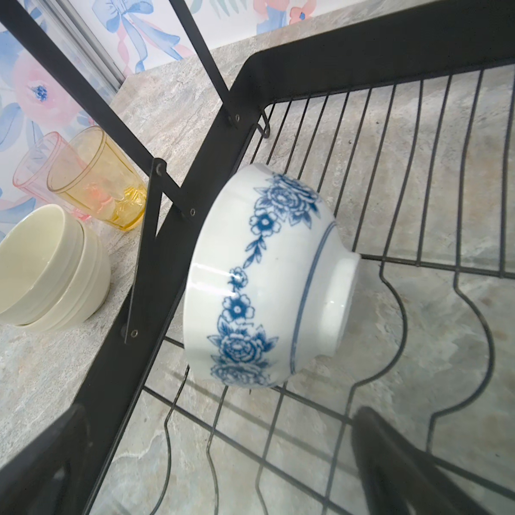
To tow the dish rack located at column 443, row 74 toward the nearer side edge of the picture, do you pull it right?
Answer:
yes
Scanning sideways across the image, starting from which edge, left or right, would the dish rack located at column 443, row 74 turn up sooner?
Answer:
right
